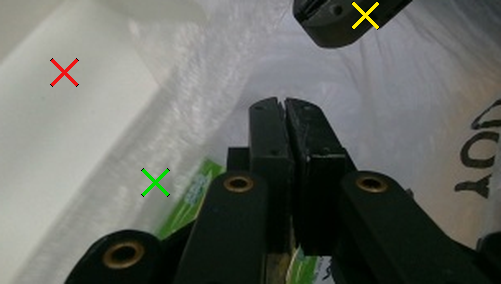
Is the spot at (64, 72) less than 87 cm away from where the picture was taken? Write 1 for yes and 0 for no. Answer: 1
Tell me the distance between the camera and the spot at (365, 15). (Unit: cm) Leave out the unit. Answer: 11.7
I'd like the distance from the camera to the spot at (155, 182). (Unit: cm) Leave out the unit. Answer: 33.1
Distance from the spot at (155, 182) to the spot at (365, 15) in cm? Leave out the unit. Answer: 26.1
